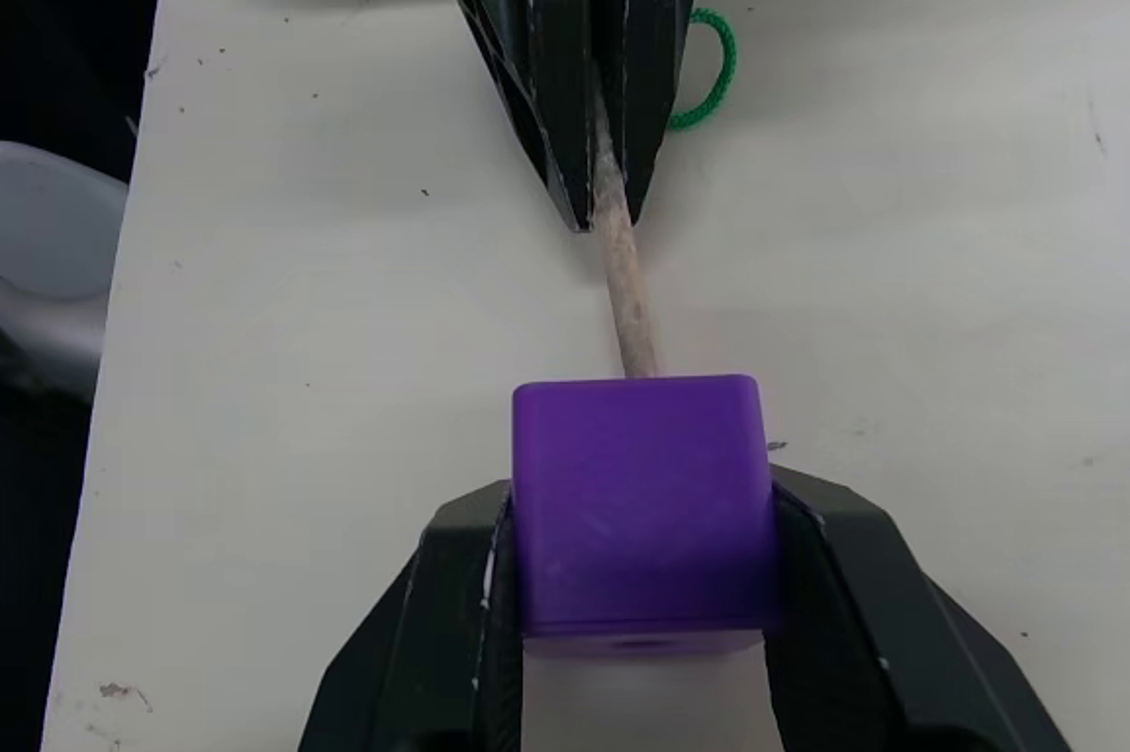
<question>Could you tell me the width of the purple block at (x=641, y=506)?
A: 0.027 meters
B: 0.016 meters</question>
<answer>A</answer>
